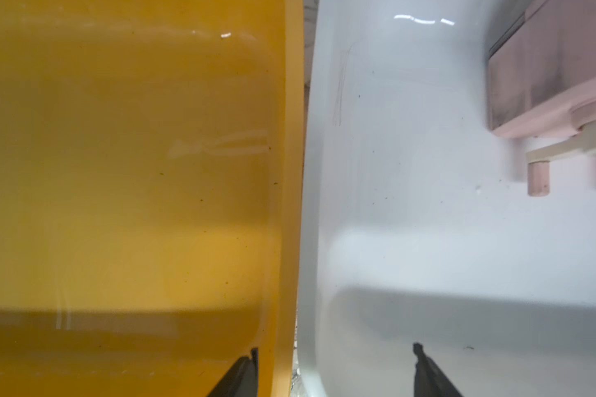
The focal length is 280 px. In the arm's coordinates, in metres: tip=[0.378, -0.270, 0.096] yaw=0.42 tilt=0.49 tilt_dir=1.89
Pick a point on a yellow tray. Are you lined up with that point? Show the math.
Yellow tray: at (116, 92)
Going straight down, the gripper lands at: (326, 345)
Offset right in the image ~ -0.130 m
Offset up in the image ~ 0.125 m
Image right, in the arm's axes = (cos(yaw), sin(yaw)) = (cos(0.42), sin(0.42)) = (0.913, 0.408)
Image up, in the arm's axes = (-sin(yaw), cos(yaw)) = (-0.408, 0.913)
Move = offset right * image right + offset up * image up = -0.130 * (0.913, 0.408) + 0.125 * (-0.408, 0.913) = (-0.170, 0.061) m
Target = tip + move = (0.378, -0.270) + (-0.170, 0.061) = (0.208, -0.209) m
Distance to move = sqrt((-0.170)**2 + 0.061**2) = 0.181 m
Lined up (within 0.02 m)? 0.181 >= 0.02, so no
